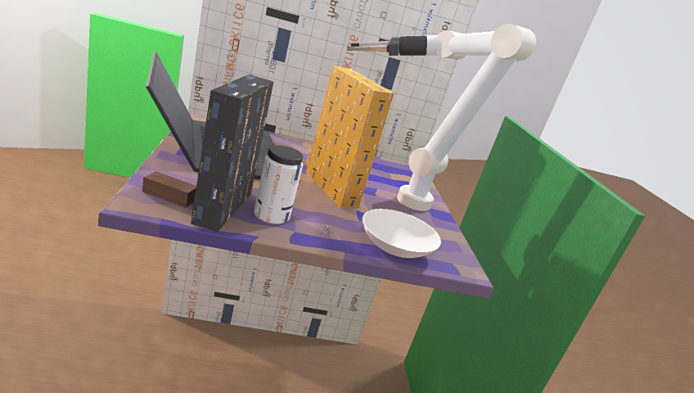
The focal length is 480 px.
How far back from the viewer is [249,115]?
2.889 feet

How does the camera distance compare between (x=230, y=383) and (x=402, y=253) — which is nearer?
(x=402, y=253)

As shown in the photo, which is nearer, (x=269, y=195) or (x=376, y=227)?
(x=269, y=195)

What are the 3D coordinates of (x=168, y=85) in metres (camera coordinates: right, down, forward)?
(-0.465, -0.289, 1.241)

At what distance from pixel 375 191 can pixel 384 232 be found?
0.24 m

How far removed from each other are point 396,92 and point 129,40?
1643mm

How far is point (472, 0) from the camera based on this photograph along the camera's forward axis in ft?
4.80

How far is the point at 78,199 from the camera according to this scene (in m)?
2.45

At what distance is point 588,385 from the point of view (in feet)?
7.17

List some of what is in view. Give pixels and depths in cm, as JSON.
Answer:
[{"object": "block", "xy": [169, 188], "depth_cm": 95.1}, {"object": "box", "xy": [230, 149], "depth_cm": 84.1}, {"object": "bowl", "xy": [400, 233], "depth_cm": 109.2}]

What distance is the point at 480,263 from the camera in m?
1.52

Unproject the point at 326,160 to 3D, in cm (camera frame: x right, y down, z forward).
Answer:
(-5.3, -9.0, 120.2)

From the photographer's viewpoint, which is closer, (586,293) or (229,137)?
(229,137)

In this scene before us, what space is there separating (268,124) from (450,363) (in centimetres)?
100.1

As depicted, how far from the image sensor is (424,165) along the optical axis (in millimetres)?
1210

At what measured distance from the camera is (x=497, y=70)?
41.99 inches

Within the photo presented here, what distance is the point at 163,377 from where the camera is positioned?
161.8cm

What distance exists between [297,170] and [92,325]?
49.50 inches
